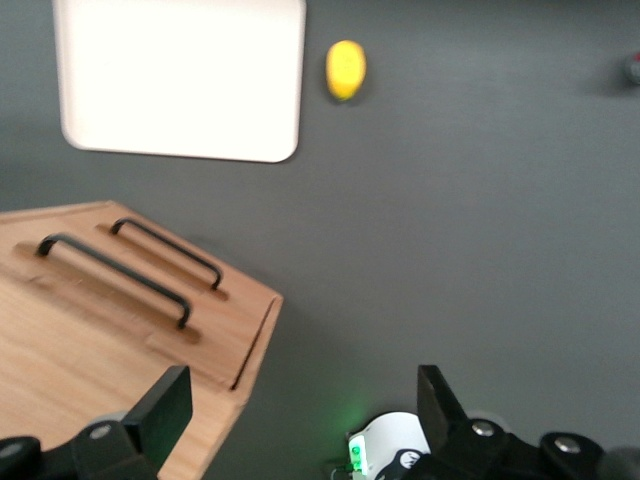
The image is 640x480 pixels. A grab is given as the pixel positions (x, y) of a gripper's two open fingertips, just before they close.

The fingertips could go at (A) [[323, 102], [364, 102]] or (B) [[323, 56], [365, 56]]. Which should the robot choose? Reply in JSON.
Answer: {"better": "B", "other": "slips"}

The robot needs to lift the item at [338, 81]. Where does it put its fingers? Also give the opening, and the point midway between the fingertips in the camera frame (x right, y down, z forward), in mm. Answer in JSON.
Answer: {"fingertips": [[321, 73], [368, 73]], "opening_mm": 75, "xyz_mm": [32, -264, 606]}

